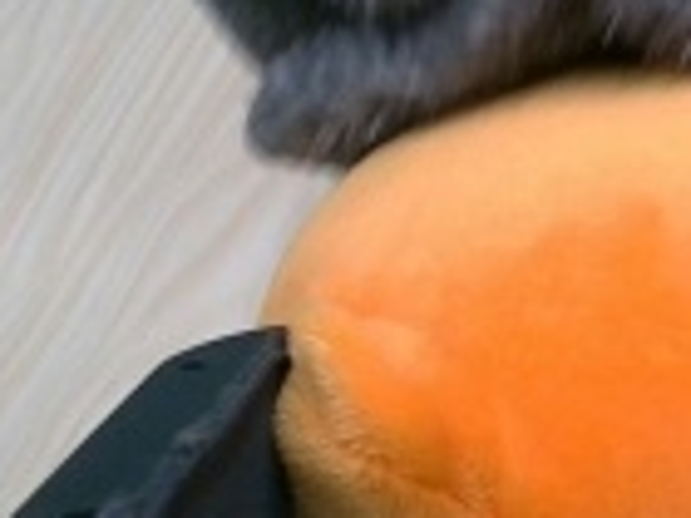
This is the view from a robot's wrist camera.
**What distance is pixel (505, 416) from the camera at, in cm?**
8.9

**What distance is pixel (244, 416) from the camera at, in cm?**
8.6

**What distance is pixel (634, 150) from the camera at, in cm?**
9.8

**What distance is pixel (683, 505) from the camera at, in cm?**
8.4

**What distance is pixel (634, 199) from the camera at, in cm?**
9.4

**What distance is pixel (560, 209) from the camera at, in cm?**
9.6

